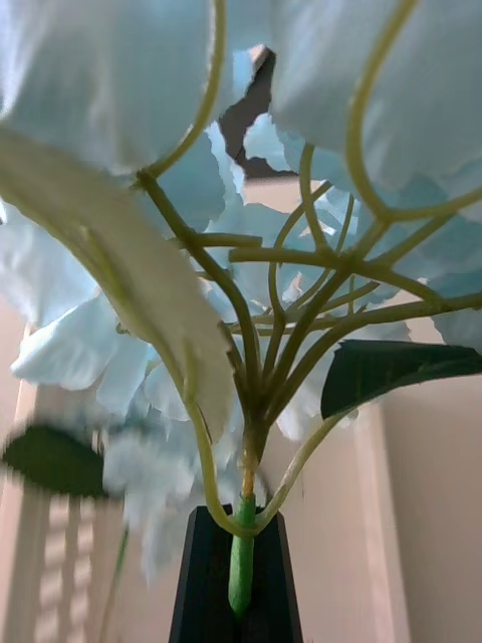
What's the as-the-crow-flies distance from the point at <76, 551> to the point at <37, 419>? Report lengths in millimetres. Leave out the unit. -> 129
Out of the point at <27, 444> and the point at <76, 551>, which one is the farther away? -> point at <76, 551>
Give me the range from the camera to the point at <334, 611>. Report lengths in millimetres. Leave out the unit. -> 311
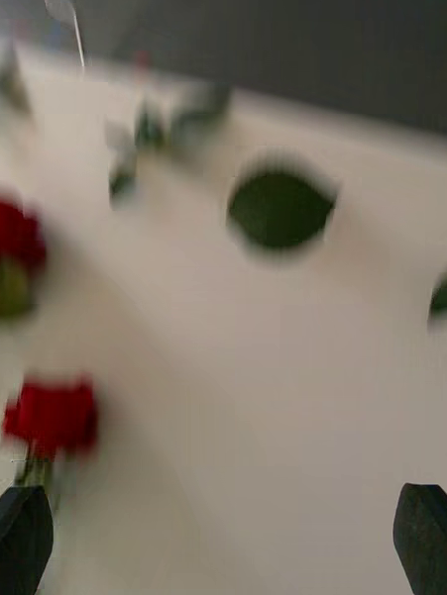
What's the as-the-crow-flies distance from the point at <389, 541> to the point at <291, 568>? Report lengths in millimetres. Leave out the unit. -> 82
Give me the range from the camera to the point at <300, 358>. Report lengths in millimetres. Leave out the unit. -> 345
